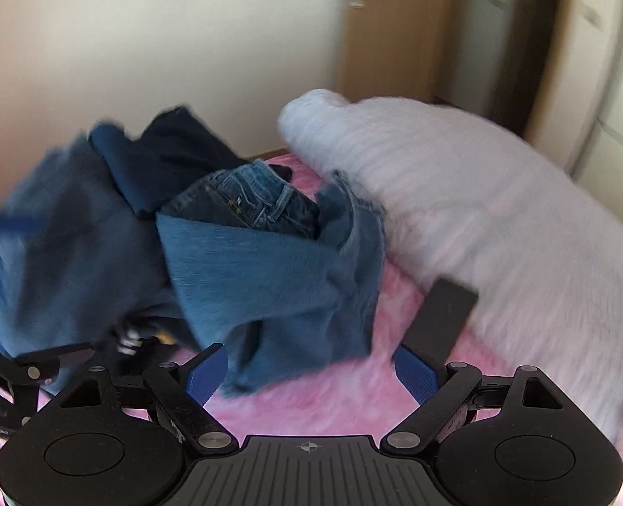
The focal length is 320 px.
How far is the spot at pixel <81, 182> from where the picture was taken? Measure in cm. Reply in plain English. Measured from the camera, the spot at pixel <81, 182> is 31 cm away.
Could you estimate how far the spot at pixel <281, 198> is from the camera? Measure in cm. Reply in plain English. The camera is separated from the spot at pixel <281, 198> by 41 cm.
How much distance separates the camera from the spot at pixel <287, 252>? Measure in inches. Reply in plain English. The spot at pixel <287, 252> appears at a camera distance of 12 in.
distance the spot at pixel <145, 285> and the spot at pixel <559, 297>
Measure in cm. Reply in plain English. The spot at pixel <145, 285> and the spot at pixel <559, 297> are 62 cm apart.
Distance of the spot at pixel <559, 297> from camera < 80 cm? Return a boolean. true
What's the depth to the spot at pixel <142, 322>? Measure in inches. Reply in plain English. The spot at pixel <142, 322> has a depth from the camera of 14 in.
